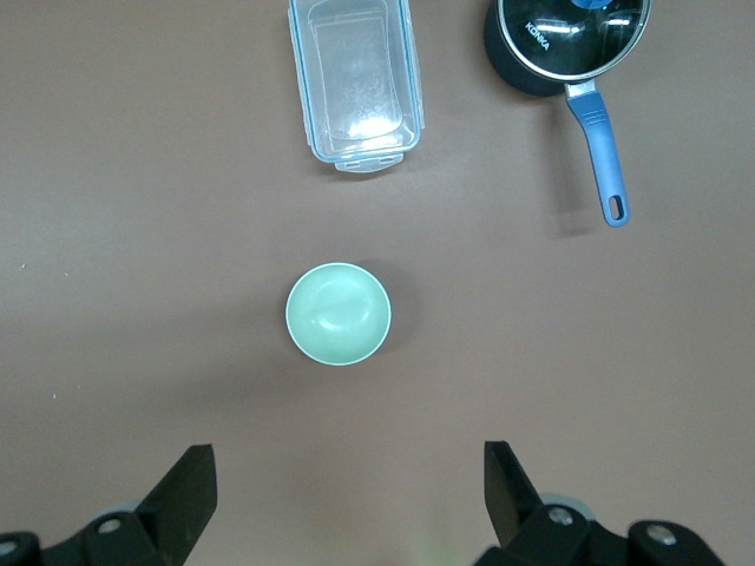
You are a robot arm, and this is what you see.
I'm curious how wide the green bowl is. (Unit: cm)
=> around 13.9 centimetres
